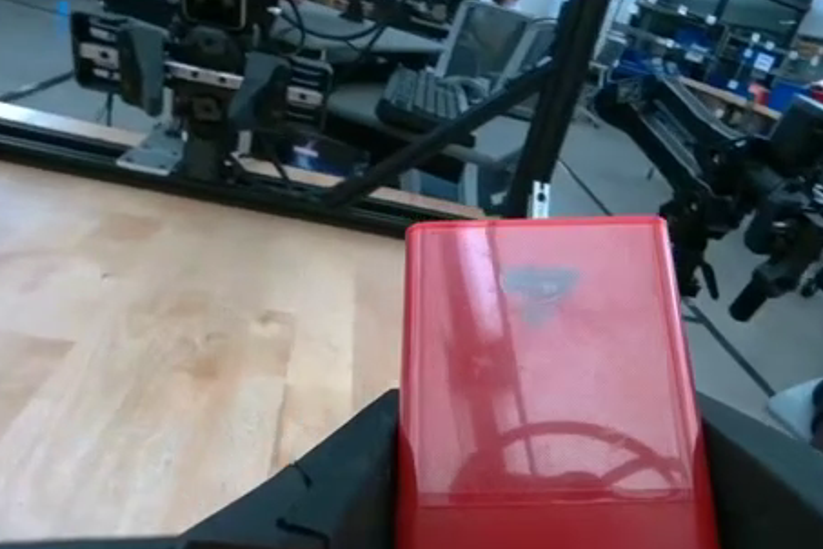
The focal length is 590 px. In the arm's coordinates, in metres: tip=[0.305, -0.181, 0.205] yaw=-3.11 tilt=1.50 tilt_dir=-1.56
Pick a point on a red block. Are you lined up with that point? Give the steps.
Red block: pixel (549, 395)
Spot straight below the gripper: (536, 409)
Offset right in the picture ≈ -0.005 m (as if seen from straight overhead; perspective puts the point's pixel right of the landing spot)
Offset up in the picture ≈ -0.018 m (as if seen from straight overhead; perspective puts the point's pixel above the landing spot)
Picture right, in the arm's axes = (cos(yaw), sin(yaw)) = (cos(-3.11), sin(-3.11)) = (-1.000, -0.032)
Picture up, in the arm's axes = (-sin(yaw), cos(yaw)) = (0.032, -1.000)
Move = offset right · picture right + offset up · picture up = -0.005 · (-1.000, -0.032) + (-0.018) · (0.032, -1.000) = (0.004, 0.018) m
New position = tip + move = (0.305, -0.181) + (0.004, 0.018) = (0.309, -0.163) m
Length of the move = √(0.004² + 0.018²) = 0.018 m
Lined up (within 0.02 m)? 0.018 < 0.02, so yes
